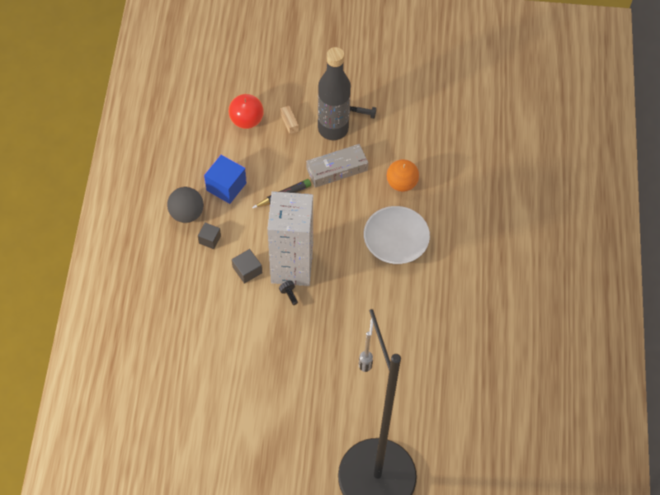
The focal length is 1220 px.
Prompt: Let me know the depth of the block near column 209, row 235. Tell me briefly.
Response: 2.20 meters, roughly.

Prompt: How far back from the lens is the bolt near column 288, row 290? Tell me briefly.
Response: Close to 2.16 meters.

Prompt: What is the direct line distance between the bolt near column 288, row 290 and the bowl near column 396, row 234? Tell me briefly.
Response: Around 0.23 meters.

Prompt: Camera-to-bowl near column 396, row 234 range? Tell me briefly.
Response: Close to 2.24 meters.

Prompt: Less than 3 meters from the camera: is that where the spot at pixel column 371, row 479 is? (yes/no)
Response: yes

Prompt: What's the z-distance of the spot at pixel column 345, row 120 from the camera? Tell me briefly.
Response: Around 2.29 meters.

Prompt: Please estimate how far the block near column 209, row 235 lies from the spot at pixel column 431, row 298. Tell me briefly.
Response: Somewhere around 0.42 meters.

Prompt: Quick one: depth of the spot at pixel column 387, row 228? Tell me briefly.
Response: About 2.24 meters from the camera.

